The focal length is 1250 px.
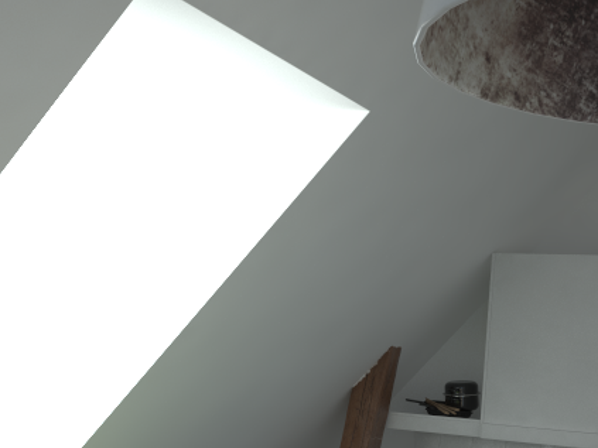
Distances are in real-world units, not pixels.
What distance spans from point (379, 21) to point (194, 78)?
2.05ft

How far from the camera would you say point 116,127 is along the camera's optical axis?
495 cm

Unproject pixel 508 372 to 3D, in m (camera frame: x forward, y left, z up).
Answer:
(6.17, -1.00, -0.72)

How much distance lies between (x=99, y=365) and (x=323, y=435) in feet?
6.75

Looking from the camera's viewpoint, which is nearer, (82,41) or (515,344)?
(82,41)

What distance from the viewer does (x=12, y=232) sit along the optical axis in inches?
201

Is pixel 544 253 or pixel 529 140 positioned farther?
pixel 544 253

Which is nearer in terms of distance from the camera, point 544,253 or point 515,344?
point 515,344

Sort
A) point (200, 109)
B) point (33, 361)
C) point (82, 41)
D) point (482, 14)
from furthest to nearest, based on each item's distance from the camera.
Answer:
point (33, 361)
point (200, 109)
point (82, 41)
point (482, 14)

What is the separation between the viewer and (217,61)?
3.94 m

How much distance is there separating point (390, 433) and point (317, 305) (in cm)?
177

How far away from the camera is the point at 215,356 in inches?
198

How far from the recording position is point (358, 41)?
410cm

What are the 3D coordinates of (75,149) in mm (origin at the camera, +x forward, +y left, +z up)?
(5020, 900, 303)

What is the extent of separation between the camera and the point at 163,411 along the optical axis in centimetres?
505

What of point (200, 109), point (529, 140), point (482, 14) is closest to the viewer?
point (482, 14)

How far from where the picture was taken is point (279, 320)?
5.18 meters

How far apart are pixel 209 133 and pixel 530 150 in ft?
5.44

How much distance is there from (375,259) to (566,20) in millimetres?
3755

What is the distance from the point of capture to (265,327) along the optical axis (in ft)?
16.9

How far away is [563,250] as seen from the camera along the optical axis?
261 inches

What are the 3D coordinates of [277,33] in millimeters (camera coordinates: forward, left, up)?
(3757, 66, 562)

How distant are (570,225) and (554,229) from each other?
0.27ft
